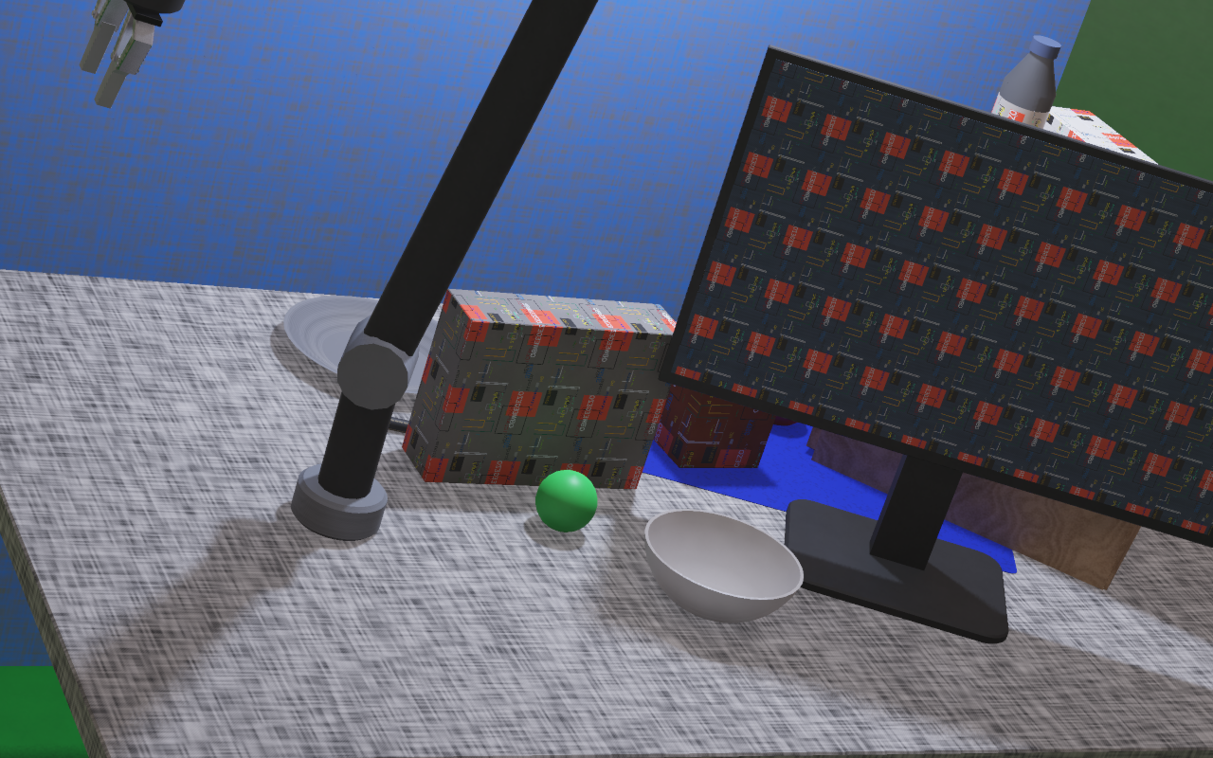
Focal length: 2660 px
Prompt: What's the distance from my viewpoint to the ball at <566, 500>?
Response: 8 feet.

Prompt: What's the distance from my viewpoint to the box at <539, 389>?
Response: 8 feet.

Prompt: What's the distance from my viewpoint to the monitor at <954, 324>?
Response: 8 feet.

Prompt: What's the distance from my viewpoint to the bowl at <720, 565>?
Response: 8 feet.

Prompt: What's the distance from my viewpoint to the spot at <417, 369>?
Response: 9 feet.

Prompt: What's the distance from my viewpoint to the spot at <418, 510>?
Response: 8 feet.

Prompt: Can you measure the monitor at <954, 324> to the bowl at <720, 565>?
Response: 1 foot.

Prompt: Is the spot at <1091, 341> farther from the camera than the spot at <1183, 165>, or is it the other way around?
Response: The spot at <1183, 165>.

